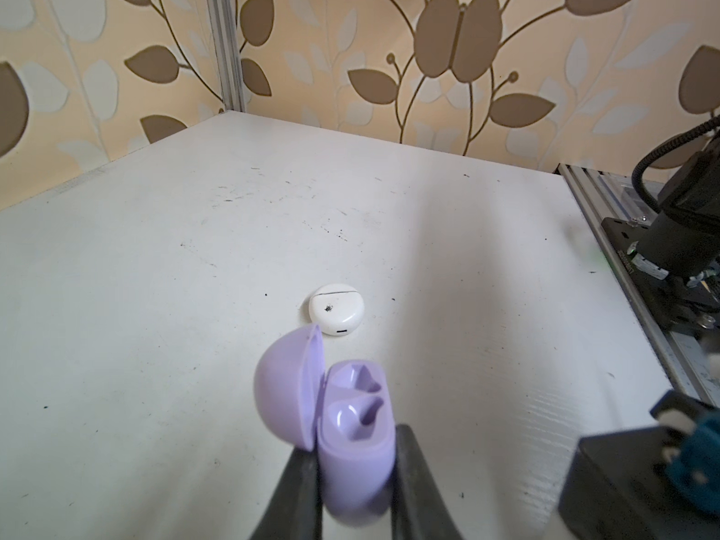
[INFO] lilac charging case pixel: <354, 421>
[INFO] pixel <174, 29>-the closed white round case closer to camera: The closed white round case.
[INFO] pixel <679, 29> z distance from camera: 47 cm.
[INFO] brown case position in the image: No brown case in view.
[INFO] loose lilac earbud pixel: No loose lilac earbud in this image.
